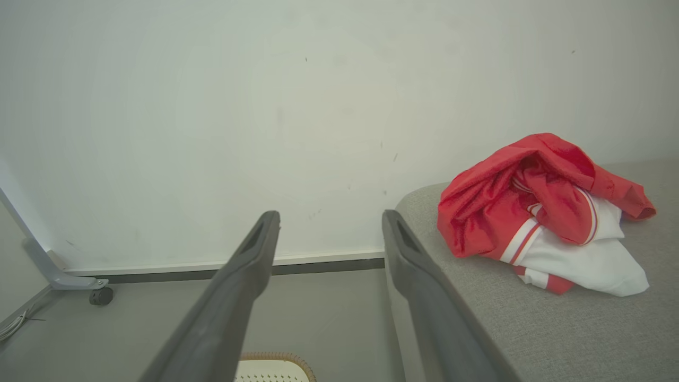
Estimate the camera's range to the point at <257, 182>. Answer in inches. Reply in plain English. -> From the viewpoint of this photo, the point at <257, 182> is 26.6 in away.
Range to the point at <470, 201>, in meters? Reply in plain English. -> The camera is separated from the point at <470, 201> by 0.300 m.
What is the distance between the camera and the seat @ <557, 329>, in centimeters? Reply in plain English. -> The seat @ <557, 329> appears at a camera distance of 21.6 cm.
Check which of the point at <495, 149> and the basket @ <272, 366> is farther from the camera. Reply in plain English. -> Between the basket @ <272, 366> and the point at <495, 149>, the one that lies farther from the camera is the point at <495, 149>.
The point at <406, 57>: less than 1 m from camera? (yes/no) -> Yes
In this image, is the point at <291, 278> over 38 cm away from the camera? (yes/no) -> Yes
